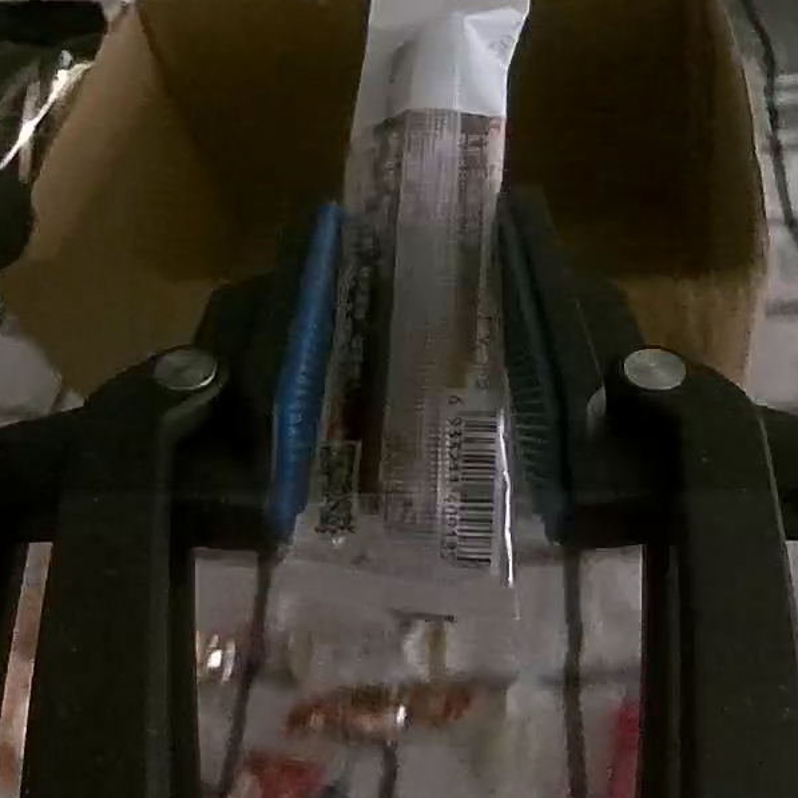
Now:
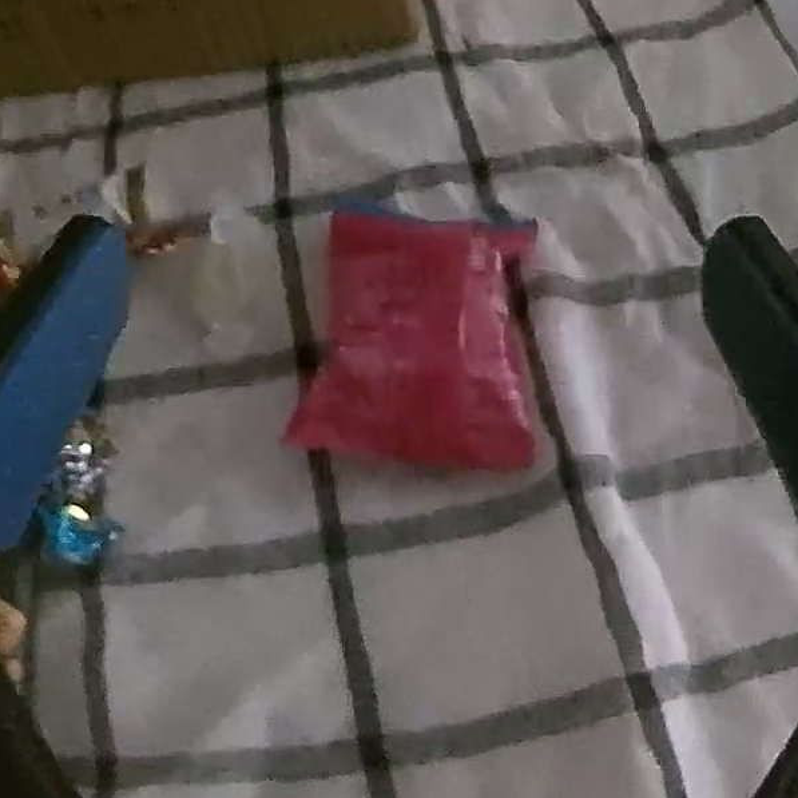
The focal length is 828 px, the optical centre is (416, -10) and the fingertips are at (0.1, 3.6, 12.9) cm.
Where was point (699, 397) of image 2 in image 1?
out of view
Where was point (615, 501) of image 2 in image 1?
out of view
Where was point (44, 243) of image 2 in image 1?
[346, 698]
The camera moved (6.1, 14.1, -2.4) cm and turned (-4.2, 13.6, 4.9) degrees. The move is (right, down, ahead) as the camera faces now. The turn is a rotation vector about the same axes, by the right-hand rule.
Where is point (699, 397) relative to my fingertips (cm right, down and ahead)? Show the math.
In image 1: out of view, so can't triangulate
Depth ~ 17.8 cm
Right of the camera ~ 7.0 cm
Down from the camera ~ 10.1 cm
From the fingertips = (right, down, depth) - fingertips = (7.0, 10.1, 17.8) - (0.1, 3.6, 12.9) = (6.9, 6.5, 4.9) cm
Between the fingers? no
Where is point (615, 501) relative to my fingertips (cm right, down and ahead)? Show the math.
In image 1: out of view, so can't triangulate
Depth ~ 15.4 cm
Right of the camera ~ 4.4 cm
Down from the camera ~ 11.3 cm
From the fingertips = (right, down, depth) - fingertips = (4.4, 11.3, 15.4) - (0.1, 3.6, 12.9) = (4.3, 7.7, 2.5) cm
Between the fingers? no
